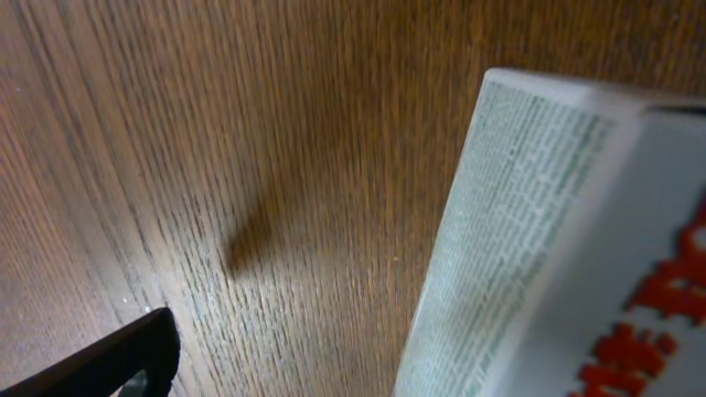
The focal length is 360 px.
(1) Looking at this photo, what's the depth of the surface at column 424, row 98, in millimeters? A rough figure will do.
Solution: 83 mm.
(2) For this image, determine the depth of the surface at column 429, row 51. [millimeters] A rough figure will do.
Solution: 79 mm.
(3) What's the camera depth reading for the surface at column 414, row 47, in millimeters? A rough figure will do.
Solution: 80 mm.
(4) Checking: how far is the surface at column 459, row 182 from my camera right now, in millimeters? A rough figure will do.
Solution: 87 mm.
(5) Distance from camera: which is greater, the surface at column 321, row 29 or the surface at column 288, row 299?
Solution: The surface at column 288, row 299.
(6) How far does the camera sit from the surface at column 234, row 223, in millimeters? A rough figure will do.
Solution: 103 mm.
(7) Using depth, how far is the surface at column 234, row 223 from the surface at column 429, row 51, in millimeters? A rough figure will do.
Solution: 69 mm.
